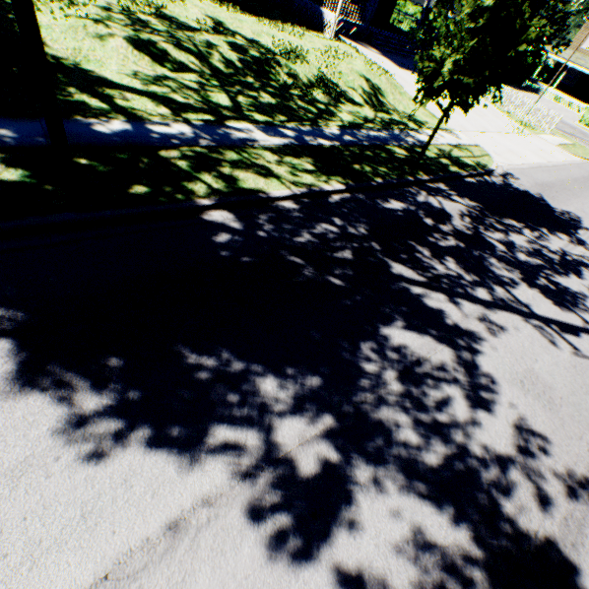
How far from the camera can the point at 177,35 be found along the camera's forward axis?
35.8ft

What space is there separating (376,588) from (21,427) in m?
3.68

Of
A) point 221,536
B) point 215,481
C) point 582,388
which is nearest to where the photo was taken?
point 221,536

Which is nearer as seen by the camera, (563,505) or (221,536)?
(221,536)

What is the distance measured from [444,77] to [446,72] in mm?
473

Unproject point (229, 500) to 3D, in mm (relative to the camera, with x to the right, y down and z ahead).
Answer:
(-635, 2014, 3051)

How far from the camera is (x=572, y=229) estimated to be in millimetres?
10907

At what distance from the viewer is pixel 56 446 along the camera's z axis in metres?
2.99

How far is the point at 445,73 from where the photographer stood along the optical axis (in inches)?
315

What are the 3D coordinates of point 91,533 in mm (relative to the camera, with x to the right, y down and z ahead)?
(-1710, 2014, 2651)

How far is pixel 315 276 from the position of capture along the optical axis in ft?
18.4

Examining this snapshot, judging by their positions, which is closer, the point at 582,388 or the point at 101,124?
the point at 582,388

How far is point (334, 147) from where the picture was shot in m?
9.52

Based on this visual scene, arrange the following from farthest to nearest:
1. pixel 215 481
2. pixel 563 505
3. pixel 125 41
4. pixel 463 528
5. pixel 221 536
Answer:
pixel 125 41
pixel 563 505
pixel 463 528
pixel 215 481
pixel 221 536

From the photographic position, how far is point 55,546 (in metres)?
2.55

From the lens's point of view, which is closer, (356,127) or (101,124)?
(101,124)

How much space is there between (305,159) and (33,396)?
7.56m

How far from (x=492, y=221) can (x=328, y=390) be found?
8.45 metres

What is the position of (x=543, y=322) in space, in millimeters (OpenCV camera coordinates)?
(5284, 600, 6590)

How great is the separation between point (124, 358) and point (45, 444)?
1054 mm

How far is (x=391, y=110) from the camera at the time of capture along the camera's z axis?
14.7m

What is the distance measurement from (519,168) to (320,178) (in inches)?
464

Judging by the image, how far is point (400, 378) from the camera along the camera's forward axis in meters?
4.60
